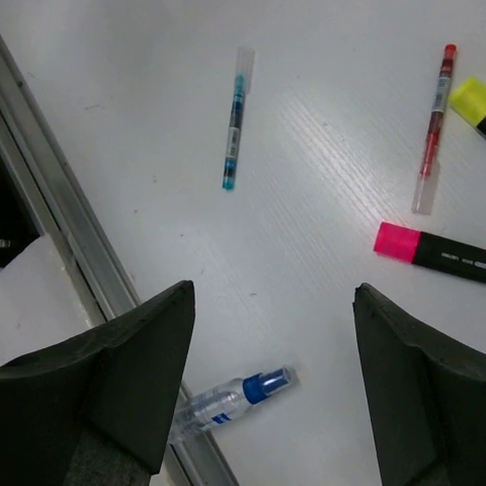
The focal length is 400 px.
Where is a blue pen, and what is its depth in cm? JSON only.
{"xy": [244, 55], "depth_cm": 39.4}
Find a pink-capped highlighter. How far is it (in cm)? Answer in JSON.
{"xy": [422, 248], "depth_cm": 30.9}
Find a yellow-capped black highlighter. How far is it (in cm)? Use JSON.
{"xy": [476, 101], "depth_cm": 30.7}
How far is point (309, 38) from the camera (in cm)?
37.3
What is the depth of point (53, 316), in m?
0.436
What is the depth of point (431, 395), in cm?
6.9
